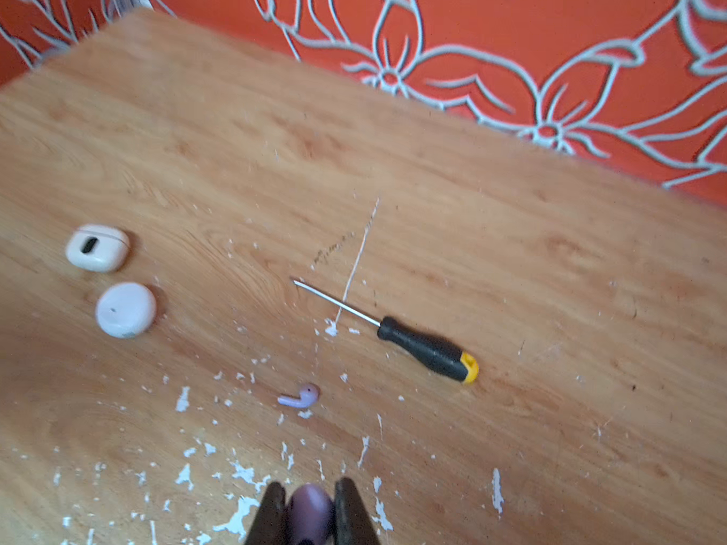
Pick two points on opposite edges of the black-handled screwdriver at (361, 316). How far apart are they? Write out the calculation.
Actual size ≈ 18.3 cm
Endpoints: (292, 281), (477, 374)
Apparent size = √((477 − 292)² + (374 − 281)²) = 207 px
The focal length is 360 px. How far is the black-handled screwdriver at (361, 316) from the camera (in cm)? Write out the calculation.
Distance from the camera = focal length × actual size / apparent size = 360 × 18.3 / 207 = 31.8 cm
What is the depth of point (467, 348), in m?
0.330
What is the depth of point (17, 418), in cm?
28.9
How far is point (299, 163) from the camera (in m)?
0.446
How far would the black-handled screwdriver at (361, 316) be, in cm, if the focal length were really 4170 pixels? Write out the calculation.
Distance from the camera = focal length × actual size / apparent size = 4170 × 18.3 / 207 = 368.7 cm
